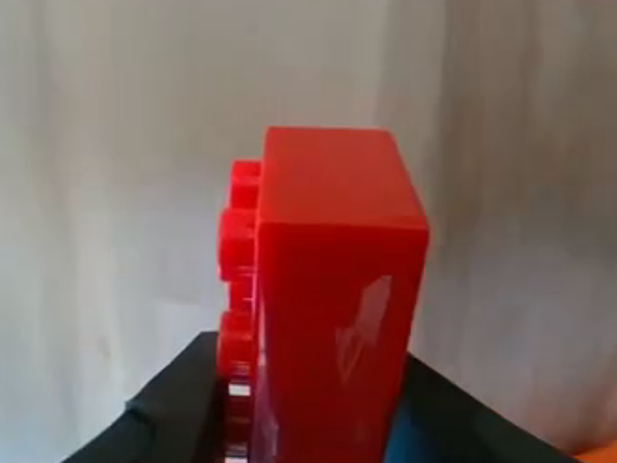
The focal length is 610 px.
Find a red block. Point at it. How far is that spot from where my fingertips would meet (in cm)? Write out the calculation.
Where the fingertips would meet: pixel (291, 364), depth: about 11.0 cm
Red block: pixel (340, 240), depth: about 6.8 cm
Forward = object depth - fingertip depth = 6.8 - 11.0 = -4.2 cm
Right of the fingertips: about 0.2 cm
Down from the fingertips: about -2.1 cm
Distance = sqrt(forward^2 + right^2 + down^2) = sqrt((-4.2)^2 + 0.2^2 + (-2.1)^2) = 4.7 cm
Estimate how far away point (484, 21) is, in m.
0.105
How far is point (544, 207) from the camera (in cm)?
11.5
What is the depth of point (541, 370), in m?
0.129
